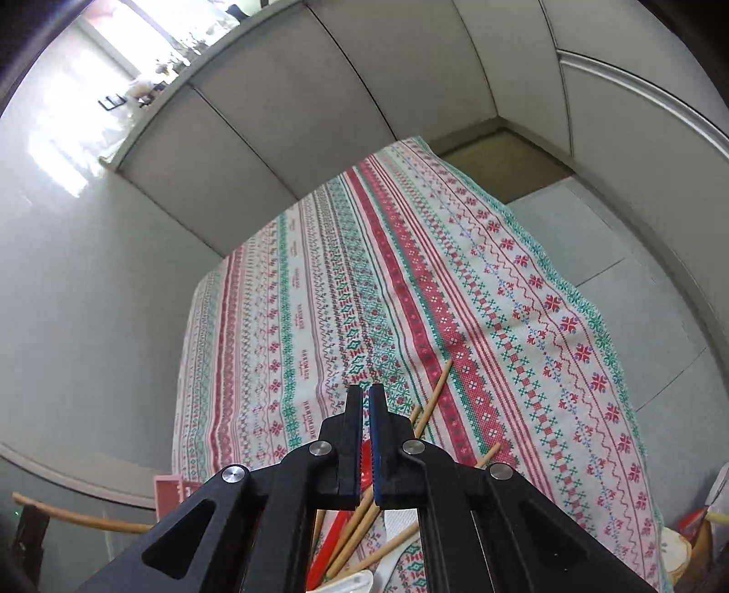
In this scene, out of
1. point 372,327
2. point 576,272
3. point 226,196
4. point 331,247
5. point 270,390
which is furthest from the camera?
point 226,196

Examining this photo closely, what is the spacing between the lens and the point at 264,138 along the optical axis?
0.709 meters

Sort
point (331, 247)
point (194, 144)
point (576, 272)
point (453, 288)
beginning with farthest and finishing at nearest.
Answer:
point (194, 144), point (576, 272), point (331, 247), point (453, 288)

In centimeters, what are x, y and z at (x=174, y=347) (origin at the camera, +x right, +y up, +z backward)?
(-55.4, -7.9, -67.3)

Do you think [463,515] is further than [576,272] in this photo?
No

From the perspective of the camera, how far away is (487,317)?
0.766ft

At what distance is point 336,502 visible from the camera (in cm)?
6.6

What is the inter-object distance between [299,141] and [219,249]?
0.542 metres

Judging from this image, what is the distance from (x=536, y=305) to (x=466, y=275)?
80 millimetres

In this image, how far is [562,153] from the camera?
22.38 inches

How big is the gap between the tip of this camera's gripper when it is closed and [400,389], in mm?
126

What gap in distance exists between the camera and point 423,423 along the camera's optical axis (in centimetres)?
22.3

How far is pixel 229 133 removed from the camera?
65.6 centimetres

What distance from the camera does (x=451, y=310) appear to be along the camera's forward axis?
0.858ft

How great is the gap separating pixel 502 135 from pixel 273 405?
1.138m

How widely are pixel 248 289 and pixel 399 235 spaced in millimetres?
281

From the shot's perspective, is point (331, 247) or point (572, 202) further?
point (572, 202)

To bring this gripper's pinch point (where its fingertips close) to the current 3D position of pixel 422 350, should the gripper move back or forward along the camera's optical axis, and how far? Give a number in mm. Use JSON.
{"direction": "forward", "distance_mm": 120}

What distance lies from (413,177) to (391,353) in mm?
278

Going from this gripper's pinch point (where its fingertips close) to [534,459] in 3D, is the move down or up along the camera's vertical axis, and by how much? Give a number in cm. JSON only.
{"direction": "down", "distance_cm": 7.0}

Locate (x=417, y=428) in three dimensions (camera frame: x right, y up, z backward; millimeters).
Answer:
(43, -90, -222)

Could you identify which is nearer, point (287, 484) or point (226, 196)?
point (287, 484)

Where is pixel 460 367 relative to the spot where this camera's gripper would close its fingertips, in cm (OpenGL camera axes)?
(8.0, -0.4, -10.2)

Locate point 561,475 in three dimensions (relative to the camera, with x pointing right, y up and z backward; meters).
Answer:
(0.149, -0.117, -0.151)

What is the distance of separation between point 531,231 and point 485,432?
1.979 feet

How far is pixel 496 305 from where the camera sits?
23.7 cm

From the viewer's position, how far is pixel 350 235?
389 millimetres
